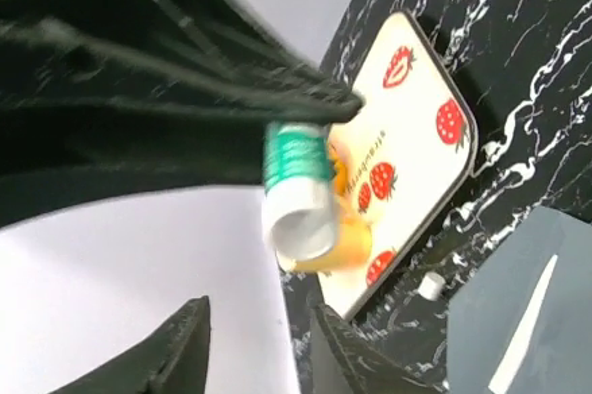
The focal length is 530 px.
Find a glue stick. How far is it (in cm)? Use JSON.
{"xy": [298, 212], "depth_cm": 13.4}
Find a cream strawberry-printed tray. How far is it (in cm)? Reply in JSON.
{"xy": [406, 150], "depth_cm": 60.6}
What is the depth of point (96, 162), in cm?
15.8
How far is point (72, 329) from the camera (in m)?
0.811
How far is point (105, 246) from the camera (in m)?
0.917
